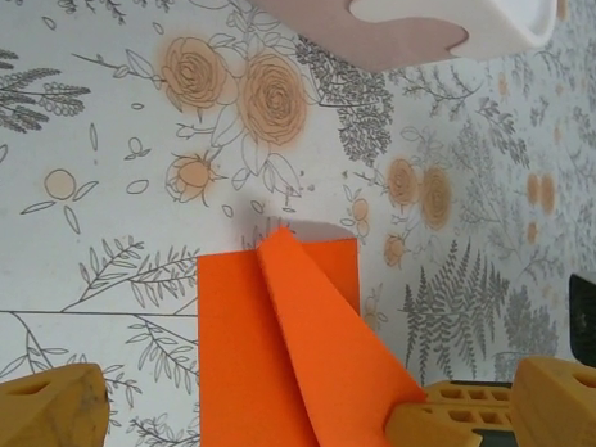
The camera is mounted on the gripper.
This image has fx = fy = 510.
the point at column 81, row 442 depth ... 3.4 inches
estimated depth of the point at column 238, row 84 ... 8.0 inches
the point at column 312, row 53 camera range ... 9.2 inches
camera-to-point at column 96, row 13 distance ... 6.3 inches
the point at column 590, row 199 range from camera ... 23.3 inches
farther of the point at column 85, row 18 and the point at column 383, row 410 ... the point at column 383, row 410
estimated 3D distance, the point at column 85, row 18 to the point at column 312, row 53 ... 4.3 inches
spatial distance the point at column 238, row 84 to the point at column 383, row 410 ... 6.1 inches
